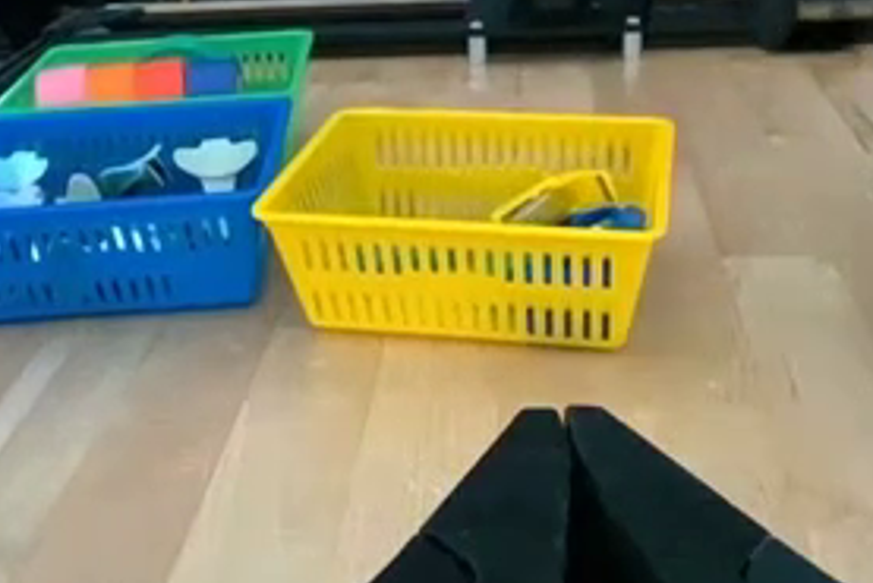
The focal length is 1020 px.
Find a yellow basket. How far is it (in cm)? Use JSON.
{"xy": [404, 266], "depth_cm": 37.5}
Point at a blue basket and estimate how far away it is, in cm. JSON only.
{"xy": [130, 253], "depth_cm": 40.7}
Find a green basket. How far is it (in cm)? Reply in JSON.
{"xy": [272, 55], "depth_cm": 58.5}
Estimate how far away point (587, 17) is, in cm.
70.4
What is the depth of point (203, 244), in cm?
40.8
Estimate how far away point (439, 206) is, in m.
0.483
